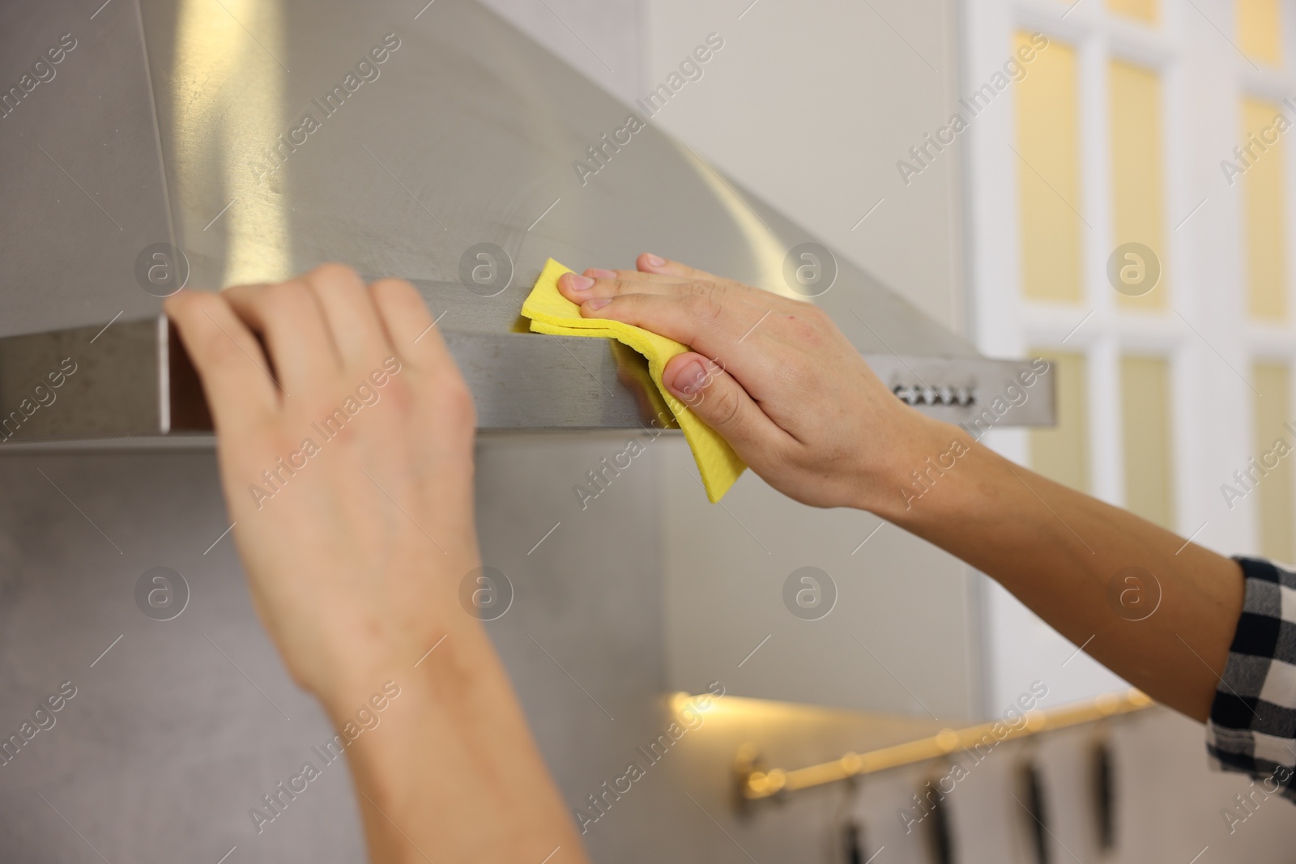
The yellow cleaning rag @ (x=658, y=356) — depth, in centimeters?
about 74.7 centimeters

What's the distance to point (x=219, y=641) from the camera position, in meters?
about 1.103 meters

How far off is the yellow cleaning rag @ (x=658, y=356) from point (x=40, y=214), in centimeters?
about 31.2 centimeters

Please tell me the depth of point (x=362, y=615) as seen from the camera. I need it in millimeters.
about 562 millimeters

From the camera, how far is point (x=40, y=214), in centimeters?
about 76.1 centimeters

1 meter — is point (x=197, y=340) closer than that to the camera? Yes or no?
yes

